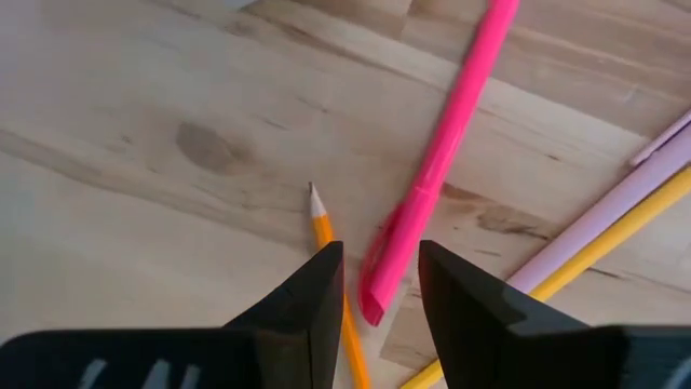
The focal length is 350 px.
1. To place the yellow pencil near 320,216 at the pale lilac stick near 667,160, which direction across the image would it travel, left or right?
right
2. Down or up in the image: which way moves the gripper away from the pale lilac stick near 667,160?
down
3. Ignoring horizontal offset, is the pale lilac stick near 667,160 down or up from the pink pen near 396,241 in the frame?
up
4. Horizontally in the photo, is the path from the pale lilac stick near 667,160 to the pink pen near 396,241 to the right or to the left?
left
